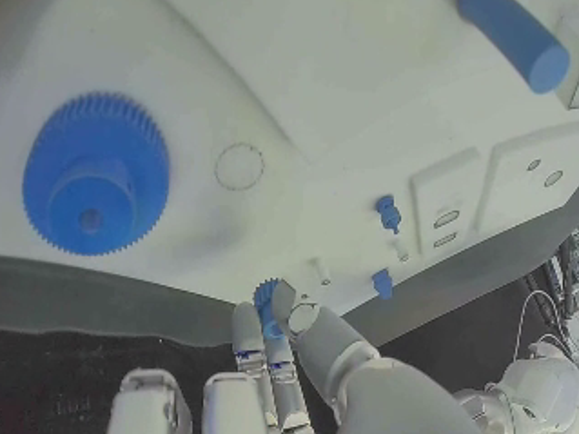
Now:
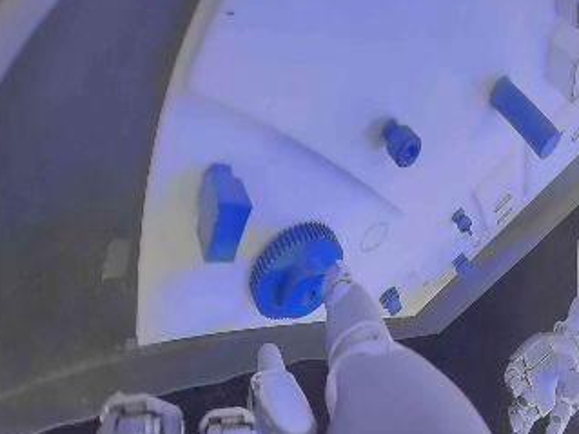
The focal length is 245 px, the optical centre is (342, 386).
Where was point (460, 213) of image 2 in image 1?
[387, 200]
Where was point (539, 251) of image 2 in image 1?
[470, 310]
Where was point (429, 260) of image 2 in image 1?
[337, 257]
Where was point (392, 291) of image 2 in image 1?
[280, 279]
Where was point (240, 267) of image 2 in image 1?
[24, 154]
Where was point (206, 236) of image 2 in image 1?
out of view
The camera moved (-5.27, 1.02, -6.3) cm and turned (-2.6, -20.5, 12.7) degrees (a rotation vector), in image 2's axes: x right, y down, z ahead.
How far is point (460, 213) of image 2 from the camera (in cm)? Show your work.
Match in image 1: (387, 200)
Lens distortion: too large to triangulate
Depth by eye ≈ 19.1 cm
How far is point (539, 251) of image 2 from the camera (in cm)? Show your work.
Match in image 1: (470, 310)
Lens distortion: too large to triangulate
Depth by eye ≈ 55.2 cm
